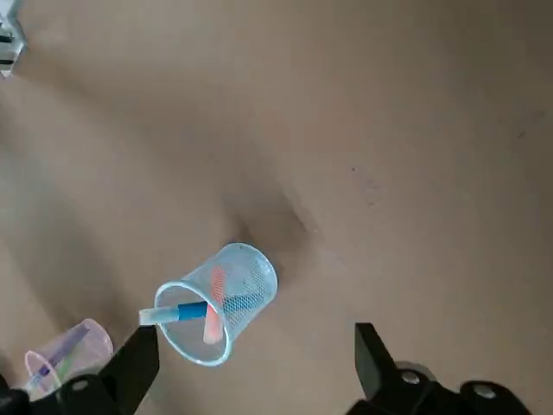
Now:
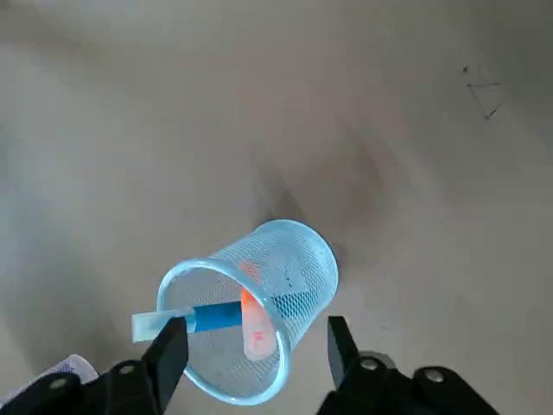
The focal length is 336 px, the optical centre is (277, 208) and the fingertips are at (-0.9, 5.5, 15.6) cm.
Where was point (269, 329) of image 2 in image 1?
[219, 326]
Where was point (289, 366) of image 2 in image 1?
[231, 347]
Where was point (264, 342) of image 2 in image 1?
[216, 334]
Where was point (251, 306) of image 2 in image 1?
[210, 311]
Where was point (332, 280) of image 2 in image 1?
[273, 287]
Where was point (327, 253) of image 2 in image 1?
[270, 270]
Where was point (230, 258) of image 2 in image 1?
[200, 279]
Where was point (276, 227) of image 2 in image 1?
[234, 250]
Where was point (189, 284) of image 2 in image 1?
[175, 292]
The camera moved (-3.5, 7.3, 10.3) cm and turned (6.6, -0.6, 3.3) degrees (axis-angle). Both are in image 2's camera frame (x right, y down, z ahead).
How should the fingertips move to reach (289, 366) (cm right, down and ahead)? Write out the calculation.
In image 1: (231, 347)
Lens distortion: small
Without the rotation = (231, 347) rotated by (-6.6, 0.6, -3.3) degrees = (242, 397)
Parallax in x = 242 - 289 = -47 px
Pixels from centre = 242 - 277 = -35 px
Depth = (focal length × move right - pixels from centre × move ahead) / parallax = (336 × (-3.5) - (-35) × 10.3) / (-47) = (-1176 - (-360.5)) / (-47) = -815.5 / (-47) = 17.4 cm
Right of the camera = (x - centre x) × depth / focal length = (289 - 277) × 17.4 / 336 = 0.6 cm
Down from the camera = (y - centre y) × depth / focal length = (366 - 208) × 17.4 / 336 = 8.2 cm
Offset = (right, down, depth) - fingertips = (0.6, 8.2, 17.4) - (-0.9, 5.5, 15.6) = (1.5, 2.7, 1.8) cm
Between the fingers? no
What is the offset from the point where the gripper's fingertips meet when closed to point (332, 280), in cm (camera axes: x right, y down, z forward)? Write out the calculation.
In image 1: (273, 287)
Lens distortion: small
Without the rotation = (273, 287) rotated by (-6.6, 0.6, -3.3) degrees = (282, 329)
Parallax in x = 282 - 332 = -50 px
Pixels from centre = 282 - 277 = 5 px
Depth = (focal length × move right - pixels from centre × move ahead) / parallax = (336 × (-3.5) - 5 × 10.3) / (-50) = (-1176 - 51.5) / (-50) = -1227.5 / (-50) = 24.6 cm
Right of the camera = (x - centre x) × depth / focal length = (332 - 277) × 24.6 / 336 = 4.0 cm
Down from the camera = (y - centre y) × depth / focal length = (280 - 208) × 24.6 / 336 = 5.3 cm
Offset = (right, down, depth) - fingertips = (4.0, 5.3, 24.6) - (-0.9, 5.5, 15.6) = (4.9, -0.2, 9.0) cm
Between the fingers? no
